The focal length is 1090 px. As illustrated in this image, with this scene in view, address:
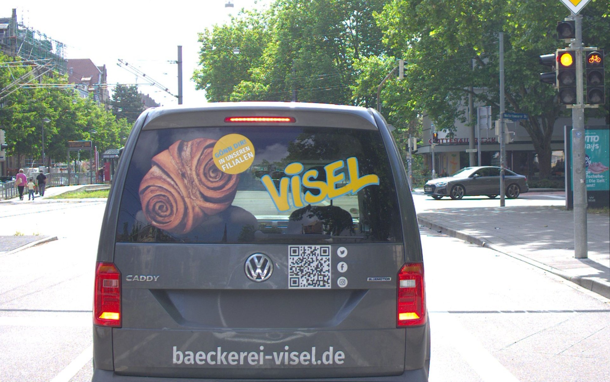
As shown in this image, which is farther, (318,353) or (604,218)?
(604,218)

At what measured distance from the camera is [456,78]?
230ft

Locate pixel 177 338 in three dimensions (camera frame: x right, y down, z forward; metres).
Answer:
(-0.58, 0.69, 5.02)

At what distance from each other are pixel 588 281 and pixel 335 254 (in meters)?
9.37

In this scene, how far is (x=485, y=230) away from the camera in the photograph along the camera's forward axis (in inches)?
943

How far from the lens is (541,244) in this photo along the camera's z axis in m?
19.8

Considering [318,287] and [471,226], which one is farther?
[471,226]

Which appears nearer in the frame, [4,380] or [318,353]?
[318,353]

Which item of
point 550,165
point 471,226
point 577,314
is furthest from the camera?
point 550,165

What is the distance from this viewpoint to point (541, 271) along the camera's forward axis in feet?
50.5

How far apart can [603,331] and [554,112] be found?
70.4 meters

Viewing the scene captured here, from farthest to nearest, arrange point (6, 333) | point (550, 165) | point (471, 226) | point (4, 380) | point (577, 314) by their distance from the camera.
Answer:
point (550, 165)
point (471, 226)
point (577, 314)
point (6, 333)
point (4, 380)

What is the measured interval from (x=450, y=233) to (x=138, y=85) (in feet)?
117

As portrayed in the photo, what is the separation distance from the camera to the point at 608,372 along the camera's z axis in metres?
8.27

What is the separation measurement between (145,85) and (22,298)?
154 feet

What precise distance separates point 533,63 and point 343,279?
2423 inches

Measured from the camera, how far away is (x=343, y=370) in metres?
5.01

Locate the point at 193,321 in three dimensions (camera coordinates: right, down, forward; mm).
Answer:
(-503, 615, 5007)

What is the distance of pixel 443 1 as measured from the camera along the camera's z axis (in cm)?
3591

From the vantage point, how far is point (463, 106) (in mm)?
79808

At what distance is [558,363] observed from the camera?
341 inches

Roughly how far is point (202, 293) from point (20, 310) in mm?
6668

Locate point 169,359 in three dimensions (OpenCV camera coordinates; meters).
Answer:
(-0.62, 0.79, 5.03)
